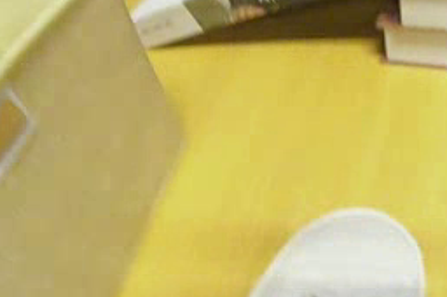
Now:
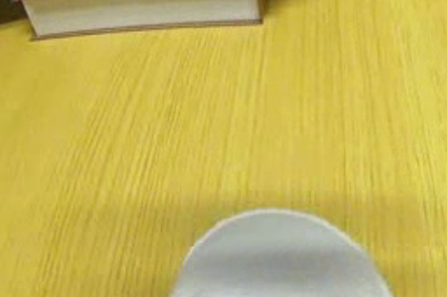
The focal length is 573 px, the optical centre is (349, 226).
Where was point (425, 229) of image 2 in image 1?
out of view
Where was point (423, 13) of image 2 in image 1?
out of view
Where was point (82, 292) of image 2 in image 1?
out of view
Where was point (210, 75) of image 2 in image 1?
out of view
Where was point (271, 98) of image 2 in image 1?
out of view
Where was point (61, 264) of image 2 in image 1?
out of view
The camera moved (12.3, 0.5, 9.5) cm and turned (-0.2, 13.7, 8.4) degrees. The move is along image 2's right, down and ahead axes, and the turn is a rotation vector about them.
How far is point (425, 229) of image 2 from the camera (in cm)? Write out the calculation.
Same point in image 1: out of view, so can't triangulate
Depth by eye ≈ 25.5 cm
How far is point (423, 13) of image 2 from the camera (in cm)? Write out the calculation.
Same point in image 1: out of view, so can't triangulate
Depth by eye ≈ 36.4 cm
